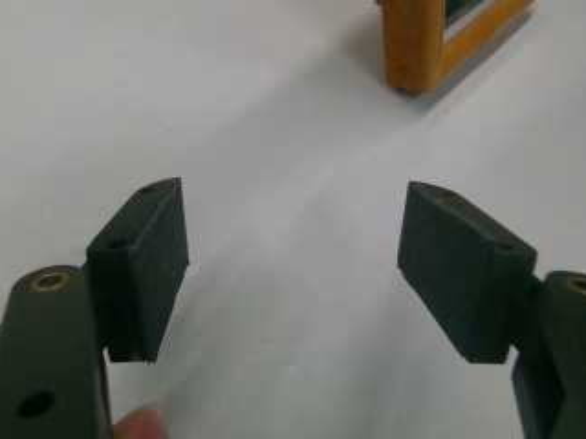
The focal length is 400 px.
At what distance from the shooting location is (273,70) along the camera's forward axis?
17.8 centimetres

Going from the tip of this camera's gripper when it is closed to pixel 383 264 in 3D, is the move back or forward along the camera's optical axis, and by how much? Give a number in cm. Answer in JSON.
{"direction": "forward", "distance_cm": 3.0}

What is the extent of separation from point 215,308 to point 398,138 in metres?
0.103

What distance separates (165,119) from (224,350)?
9.3cm

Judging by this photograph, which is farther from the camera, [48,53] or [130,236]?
[48,53]

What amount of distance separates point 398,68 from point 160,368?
0.484 ft

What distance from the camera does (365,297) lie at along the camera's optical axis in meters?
0.130

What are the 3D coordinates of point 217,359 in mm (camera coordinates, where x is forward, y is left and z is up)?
(113, 22, -40)

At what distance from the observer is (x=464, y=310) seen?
0.081 metres

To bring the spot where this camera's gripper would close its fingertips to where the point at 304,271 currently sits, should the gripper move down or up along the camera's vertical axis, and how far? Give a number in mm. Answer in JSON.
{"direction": "down", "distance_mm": 22}

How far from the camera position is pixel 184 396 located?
0.107 m

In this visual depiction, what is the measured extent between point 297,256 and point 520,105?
0.135 metres

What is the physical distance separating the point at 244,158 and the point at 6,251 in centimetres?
8.5

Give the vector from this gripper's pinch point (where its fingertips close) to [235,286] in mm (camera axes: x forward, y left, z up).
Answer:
(17, 16, -26)

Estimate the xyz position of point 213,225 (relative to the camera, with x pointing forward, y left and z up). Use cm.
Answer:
(13.5, 2.7, -0.2)

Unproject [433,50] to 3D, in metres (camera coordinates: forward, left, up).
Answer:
(0.160, -0.055, 0.067)

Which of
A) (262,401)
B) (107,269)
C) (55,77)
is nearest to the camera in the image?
(107,269)

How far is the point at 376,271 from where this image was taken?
0.136 m

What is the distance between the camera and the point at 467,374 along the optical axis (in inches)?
4.84

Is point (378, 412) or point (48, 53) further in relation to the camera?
point (48, 53)

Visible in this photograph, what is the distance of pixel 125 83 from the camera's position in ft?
0.528

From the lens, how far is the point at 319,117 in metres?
0.168

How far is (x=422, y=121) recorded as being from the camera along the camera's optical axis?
17.5cm

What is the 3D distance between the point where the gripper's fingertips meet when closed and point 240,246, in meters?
0.032

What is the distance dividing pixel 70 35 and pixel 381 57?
0.472 ft

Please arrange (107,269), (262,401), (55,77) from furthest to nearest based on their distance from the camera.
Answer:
(55,77)
(262,401)
(107,269)

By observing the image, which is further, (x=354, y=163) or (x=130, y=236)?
(x=354, y=163)
